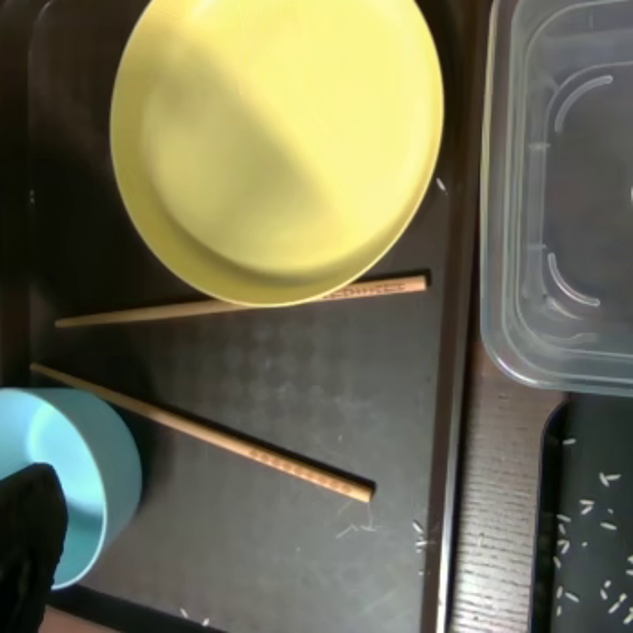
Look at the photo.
The round yellow plate at (x=277, y=102) — how far ahead of the fingertips along the approach axis? A rough figure will do. Reply in plain English. -> 254 millimeters along the approach axis.
Along the gripper's own up/down axis, how far is the round yellow plate at (x=277, y=102) from the gripper's pointing line? A rough figure will do. Reply in plain English. -> Roughly 38 millimeters up.
How far should the hand move laterally to line up with the round yellow plate at (x=277, y=102)? A rough figure will do. Reply in plain English. -> It comes to 39 millimeters to the left.
You're trying to reach the dark brown serving tray at (x=326, y=377). Move left or right? Reply in plain English. -> From what I can see, left.
What depth does the camera see the dark brown serving tray at (x=326, y=377) at? A rough figure will do. Reply in plain English. -> It's roughly 318 millimeters from the lens.
